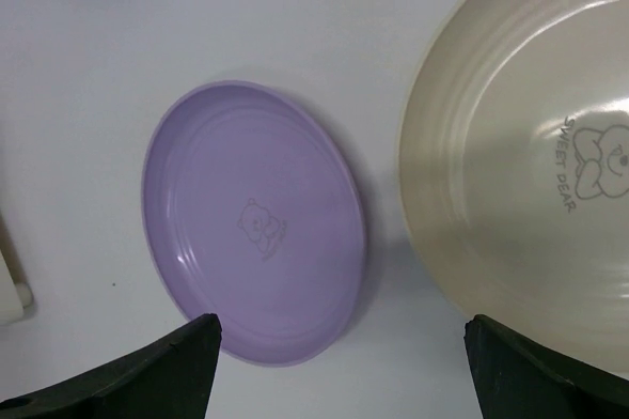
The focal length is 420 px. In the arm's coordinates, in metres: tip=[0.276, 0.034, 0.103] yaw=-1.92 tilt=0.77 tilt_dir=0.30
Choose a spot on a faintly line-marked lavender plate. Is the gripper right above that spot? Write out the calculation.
Faintly line-marked lavender plate: pixel (252, 207)
Where the gripper would land: (433, 259)
Error right in the picture ≈ -0.142 m
Error up in the picture ≈ 0.018 m
Picture right, in the arm's axes = (cos(yaw), sin(yaw)) = (cos(-1.92), sin(-1.92)) = (-0.342, -0.940)
Picture up, in the arm's axes = (-sin(yaw), cos(yaw)) = (0.940, -0.342)
Move = error right × picture right + error up × picture up = -0.142 × (-0.342, -0.940) + 0.018 × (0.940, -0.342) = (0.065, 0.127) m
Target = tip + move = (0.276, 0.034) + (0.065, 0.127) = (0.341, 0.161) m
Length of the move = √(0.065² + 0.127²) = 0.143 m
Lined up (within 0.02 m)? 0.143 ≥ 0.02, so no
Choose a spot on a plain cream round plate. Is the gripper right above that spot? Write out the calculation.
Plain cream round plate: pixel (541, 150)
Where the gripper would land: (433, 259)
Error right in the picture ≈ 0.047 m
Error up in the picture ≈ 0.059 m
Picture right, in the arm's axes = (cos(yaw), sin(yaw)) = (cos(-1.92), sin(-1.92)) = (-0.342, -0.940)
Picture up, in the arm's axes = (-sin(yaw), cos(yaw)) = (0.940, -0.342)
Move = error right × picture right + error up × picture up = 0.047 × (-0.342, -0.940) + 0.059 × (0.940, -0.342) = (0.039, -0.064) m
Target = tip + move = (0.276, 0.034) + (0.039, -0.064) = (0.315, -0.030) m
Length of the move = √(0.039² + (-0.064)²) = 0.075 m
Lined up (within 0.02 m)? 0.075 ≥ 0.02, so no
